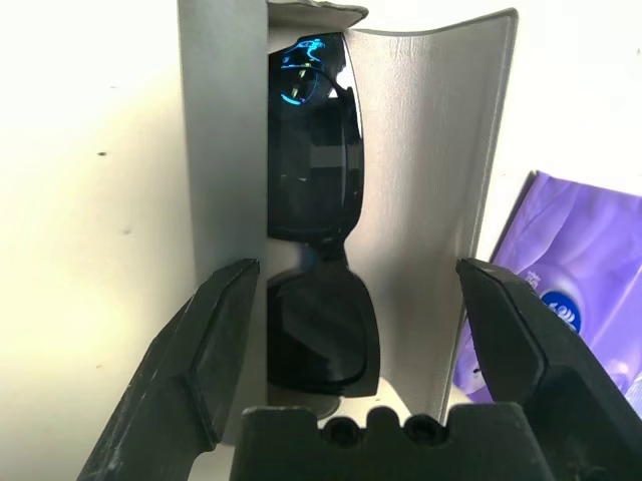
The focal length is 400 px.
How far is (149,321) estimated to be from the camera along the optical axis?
15.0 cm

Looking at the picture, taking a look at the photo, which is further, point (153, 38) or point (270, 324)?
point (270, 324)

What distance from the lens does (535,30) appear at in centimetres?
17.4

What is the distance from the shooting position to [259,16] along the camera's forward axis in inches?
4.18

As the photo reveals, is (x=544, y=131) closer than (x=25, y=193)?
No

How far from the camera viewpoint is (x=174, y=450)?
73mm

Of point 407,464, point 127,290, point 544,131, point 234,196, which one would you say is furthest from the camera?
point 544,131

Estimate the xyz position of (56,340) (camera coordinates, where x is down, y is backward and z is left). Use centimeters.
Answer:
(3.5, -13.9, 9.1)

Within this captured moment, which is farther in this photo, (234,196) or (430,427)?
(234,196)

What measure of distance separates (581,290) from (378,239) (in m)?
0.088

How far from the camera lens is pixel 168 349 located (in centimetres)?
8.0

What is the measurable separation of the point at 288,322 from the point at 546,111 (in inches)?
6.30

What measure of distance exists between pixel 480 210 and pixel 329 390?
0.097 metres

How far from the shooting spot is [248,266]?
11.4 centimetres

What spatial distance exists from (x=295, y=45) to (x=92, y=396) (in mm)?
146

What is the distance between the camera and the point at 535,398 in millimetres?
80

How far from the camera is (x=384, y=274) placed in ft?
0.587

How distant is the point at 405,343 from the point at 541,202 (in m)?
0.096

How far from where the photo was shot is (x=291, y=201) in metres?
0.129

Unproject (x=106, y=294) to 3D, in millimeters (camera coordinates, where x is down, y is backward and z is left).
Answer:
(19, -140, 74)

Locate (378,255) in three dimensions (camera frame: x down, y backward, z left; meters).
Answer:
(0.006, -0.177, -0.028)

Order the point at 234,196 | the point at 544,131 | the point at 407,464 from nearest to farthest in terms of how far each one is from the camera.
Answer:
the point at 407,464 < the point at 234,196 < the point at 544,131

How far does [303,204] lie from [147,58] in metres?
0.066
